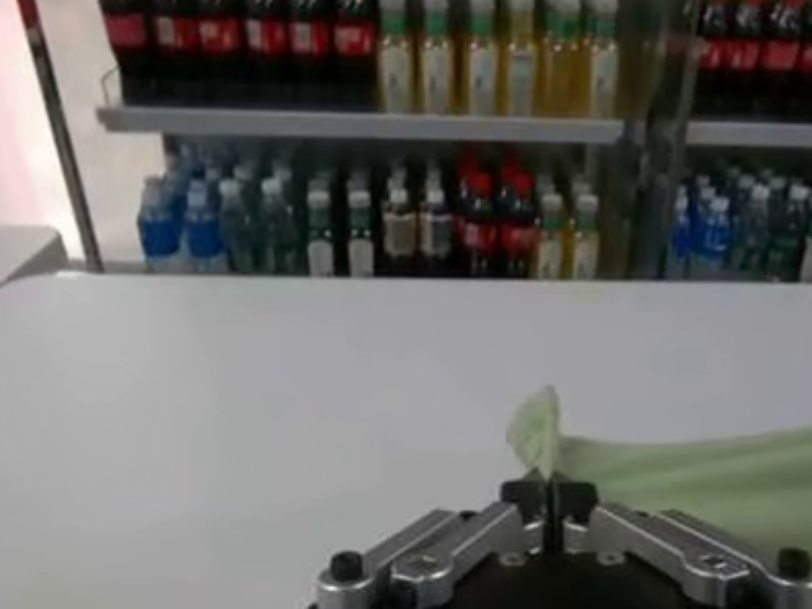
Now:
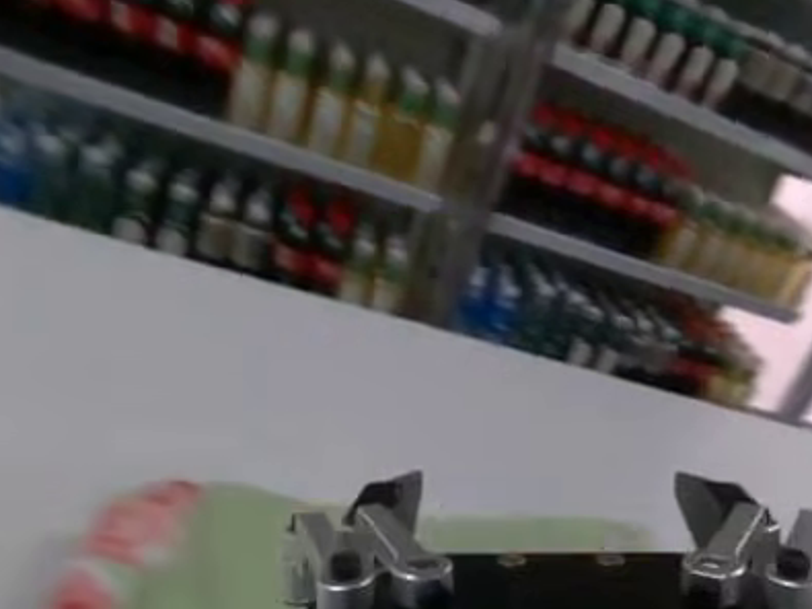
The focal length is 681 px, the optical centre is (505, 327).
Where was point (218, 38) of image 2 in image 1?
[352, 23]
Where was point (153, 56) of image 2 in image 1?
[295, 66]
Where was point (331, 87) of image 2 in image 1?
[477, 37]
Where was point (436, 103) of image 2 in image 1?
[591, 17]
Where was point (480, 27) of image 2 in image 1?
out of view
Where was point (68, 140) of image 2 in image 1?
[243, 179]
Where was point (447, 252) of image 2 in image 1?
[641, 182]
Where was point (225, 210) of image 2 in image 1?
[402, 205]
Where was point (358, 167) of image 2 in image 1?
[525, 117]
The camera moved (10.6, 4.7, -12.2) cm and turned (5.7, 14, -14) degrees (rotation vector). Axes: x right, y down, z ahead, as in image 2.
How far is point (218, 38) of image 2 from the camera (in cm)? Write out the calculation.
Match in image 1: (352, 23)
Lens distortion: small
Without the rotation = (352, 23) rotated by (-5.7, -14, 14) degrees = (252, 33)
Shift in x = 252 − 218 = 34 px
Pixels from centre = 252 − 505 = -253 px
Depth = (focal length × move right − pixels from centre × move ahead) ÷ shift = (681 × 10.6 − (-253) × (-12.2)) ÷ 34 = (7218.6 − 3086.6) ÷ 34 = 4132 ÷ 34 = 121.5 cm
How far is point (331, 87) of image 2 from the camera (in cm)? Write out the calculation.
Match in image 1: (477, 37)
Lens distortion: small
Without the rotation = (477, 37) rotated by (-5.7, -14, 14) degrees = (375, 89)
Shift in x = 375 − 331 = 44 px
Pixels from centre = 375 − 505 = -130 px
Depth = (focal length × move right − pixels from centre × move ahead) ÷ shift = (681 × 10.6 − (-130) × (-12.2)) ÷ 44 = (7218.6 − 1586) ÷ 44 = 5632.6 ÷ 44 = 128.0 cm
